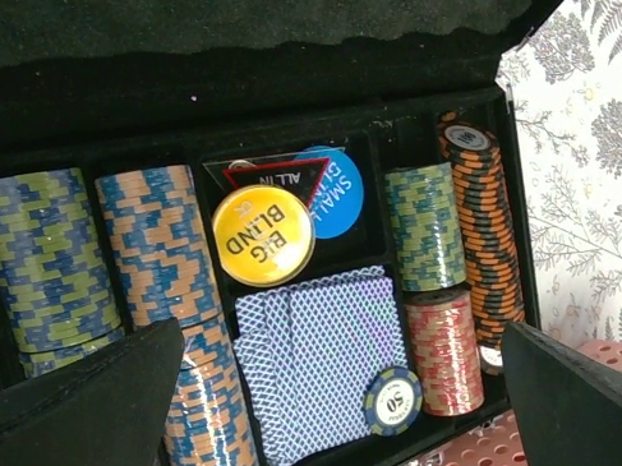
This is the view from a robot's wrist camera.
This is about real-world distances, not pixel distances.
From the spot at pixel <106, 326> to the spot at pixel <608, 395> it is 7 inches.
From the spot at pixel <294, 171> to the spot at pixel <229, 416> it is 5 inches.
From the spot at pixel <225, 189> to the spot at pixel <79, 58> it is 3 inches.
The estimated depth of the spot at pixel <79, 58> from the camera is 9 inches.
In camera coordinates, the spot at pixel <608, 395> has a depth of 3 inches.
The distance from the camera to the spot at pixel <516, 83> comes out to 15 inches.
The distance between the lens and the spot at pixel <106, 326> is 9 inches.
